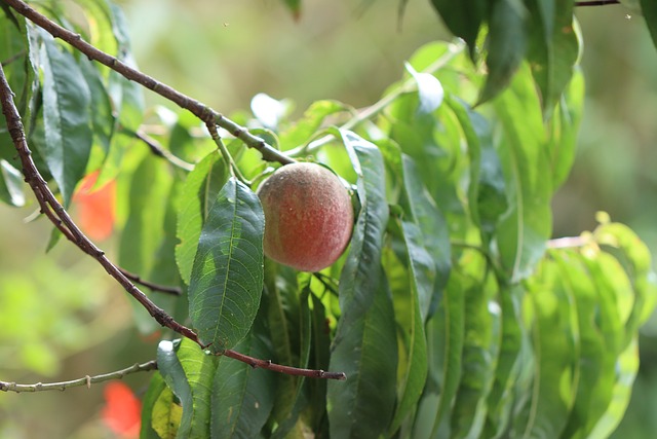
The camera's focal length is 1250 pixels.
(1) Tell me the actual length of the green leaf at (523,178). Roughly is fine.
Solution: Around 0.12m
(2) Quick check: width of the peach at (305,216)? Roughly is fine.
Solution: Around 0.05m
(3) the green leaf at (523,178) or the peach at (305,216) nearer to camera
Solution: The peach
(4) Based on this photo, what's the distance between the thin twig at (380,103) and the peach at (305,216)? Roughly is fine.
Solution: Around 0.19m
